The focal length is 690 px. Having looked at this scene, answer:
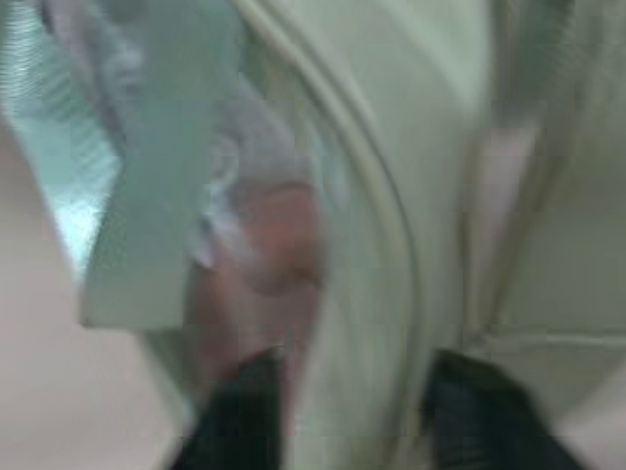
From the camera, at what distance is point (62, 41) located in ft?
0.569

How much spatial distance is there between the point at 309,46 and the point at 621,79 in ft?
0.139

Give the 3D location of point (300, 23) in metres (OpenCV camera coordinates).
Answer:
(-0.002, -0.027, 0.093)

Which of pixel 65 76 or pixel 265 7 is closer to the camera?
pixel 265 7

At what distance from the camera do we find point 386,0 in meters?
0.098

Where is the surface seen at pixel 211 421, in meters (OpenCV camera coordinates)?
(-0.011, 0.021, 0.074)

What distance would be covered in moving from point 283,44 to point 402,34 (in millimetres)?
17

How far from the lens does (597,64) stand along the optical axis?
0.095 metres

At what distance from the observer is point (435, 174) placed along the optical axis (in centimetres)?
9.0

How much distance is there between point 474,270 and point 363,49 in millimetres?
34

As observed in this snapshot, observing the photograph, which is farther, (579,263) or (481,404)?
(579,263)

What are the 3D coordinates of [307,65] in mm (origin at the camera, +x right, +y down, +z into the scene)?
(-1, -21, 91)

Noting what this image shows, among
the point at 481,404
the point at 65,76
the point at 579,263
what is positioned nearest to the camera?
the point at 481,404

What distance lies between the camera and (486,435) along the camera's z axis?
73 millimetres

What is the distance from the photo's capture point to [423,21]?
0.097 metres

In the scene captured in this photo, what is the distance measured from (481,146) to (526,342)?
1.63 inches

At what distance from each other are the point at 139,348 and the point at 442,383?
0.147 m

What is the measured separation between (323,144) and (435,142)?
0.047 ft

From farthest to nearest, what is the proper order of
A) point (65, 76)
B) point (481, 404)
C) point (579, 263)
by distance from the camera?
point (65, 76)
point (579, 263)
point (481, 404)

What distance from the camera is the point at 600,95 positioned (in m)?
0.096

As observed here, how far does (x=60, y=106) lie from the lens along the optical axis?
166 millimetres

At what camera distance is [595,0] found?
0.312ft
